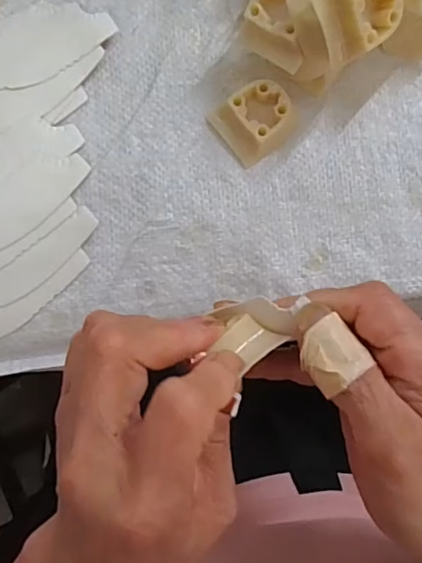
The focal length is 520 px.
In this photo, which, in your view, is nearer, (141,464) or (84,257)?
(141,464)

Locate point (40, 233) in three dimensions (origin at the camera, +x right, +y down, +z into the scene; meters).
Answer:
(-0.089, -0.026, 0.279)

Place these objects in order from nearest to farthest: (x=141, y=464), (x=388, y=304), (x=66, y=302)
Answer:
(x=141, y=464) < (x=388, y=304) < (x=66, y=302)

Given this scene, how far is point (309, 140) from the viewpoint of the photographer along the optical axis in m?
0.293

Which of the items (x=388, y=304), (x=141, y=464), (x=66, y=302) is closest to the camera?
(x=141, y=464)

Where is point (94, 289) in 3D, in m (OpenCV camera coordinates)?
(-0.061, 0.003, 0.282)

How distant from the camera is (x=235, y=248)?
0.287 m

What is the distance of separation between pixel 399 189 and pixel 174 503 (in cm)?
21.4

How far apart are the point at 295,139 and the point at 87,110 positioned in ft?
0.389

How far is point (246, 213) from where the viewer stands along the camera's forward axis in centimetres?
28.8

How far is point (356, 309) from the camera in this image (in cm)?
18.8

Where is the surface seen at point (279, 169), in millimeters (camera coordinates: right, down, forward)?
(39, -64, 290)

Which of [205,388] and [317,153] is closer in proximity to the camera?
[205,388]

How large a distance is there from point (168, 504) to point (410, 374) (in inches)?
3.58

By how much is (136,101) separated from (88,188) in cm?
5.7

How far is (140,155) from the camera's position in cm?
28.8

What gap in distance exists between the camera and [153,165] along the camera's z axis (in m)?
0.288

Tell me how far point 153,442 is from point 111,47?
228 millimetres

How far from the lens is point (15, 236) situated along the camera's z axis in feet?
0.914

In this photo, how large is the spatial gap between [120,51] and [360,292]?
200 mm

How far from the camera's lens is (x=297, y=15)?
0.239 metres

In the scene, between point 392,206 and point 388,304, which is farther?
point 392,206

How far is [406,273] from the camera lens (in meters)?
0.289
